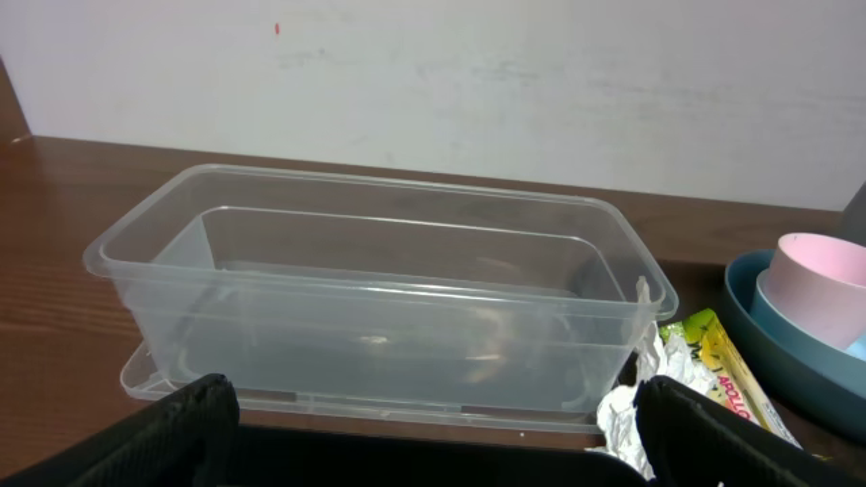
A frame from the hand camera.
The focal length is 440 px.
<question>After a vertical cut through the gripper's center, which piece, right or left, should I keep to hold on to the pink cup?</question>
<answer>right</answer>
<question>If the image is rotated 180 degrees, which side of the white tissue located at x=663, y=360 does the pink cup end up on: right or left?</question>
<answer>left</answer>
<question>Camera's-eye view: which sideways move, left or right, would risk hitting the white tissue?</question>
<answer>right</answer>
